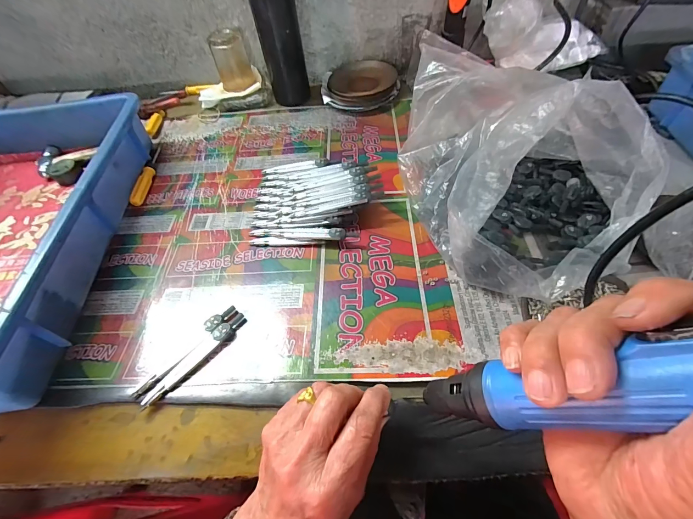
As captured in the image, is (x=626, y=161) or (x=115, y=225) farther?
(x=115, y=225)

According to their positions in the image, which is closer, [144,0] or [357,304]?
[357,304]

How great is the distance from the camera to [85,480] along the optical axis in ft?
0.826

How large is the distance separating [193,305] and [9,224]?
1.040 feet

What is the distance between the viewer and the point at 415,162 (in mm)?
392

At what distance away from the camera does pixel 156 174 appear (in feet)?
1.524

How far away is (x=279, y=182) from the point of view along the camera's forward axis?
1.407ft

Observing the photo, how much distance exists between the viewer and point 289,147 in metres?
0.485

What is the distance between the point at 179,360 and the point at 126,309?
10.3 cm

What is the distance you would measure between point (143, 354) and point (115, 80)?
557 mm

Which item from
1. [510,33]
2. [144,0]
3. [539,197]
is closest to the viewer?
[539,197]

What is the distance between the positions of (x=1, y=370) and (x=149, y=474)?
0.138 metres

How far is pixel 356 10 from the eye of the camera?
0.522 metres

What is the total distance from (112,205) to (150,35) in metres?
0.342

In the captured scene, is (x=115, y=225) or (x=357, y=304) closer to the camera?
(x=357, y=304)

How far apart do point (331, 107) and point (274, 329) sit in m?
0.398

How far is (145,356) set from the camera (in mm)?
305

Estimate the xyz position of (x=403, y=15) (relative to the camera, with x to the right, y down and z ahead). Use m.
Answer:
(0.094, -0.403, 0.525)

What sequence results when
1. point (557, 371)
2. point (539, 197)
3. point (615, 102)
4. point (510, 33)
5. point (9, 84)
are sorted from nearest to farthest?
point (557, 371) < point (615, 102) < point (539, 197) < point (510, 33) < point (9, 84)

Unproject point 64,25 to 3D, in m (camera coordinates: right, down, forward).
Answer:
(-0.456, -0.379, 0.514)

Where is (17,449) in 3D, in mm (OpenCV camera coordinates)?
(-276, 160, 267)

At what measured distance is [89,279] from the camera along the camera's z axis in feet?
1.144

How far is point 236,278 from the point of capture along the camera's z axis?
0.355 meters
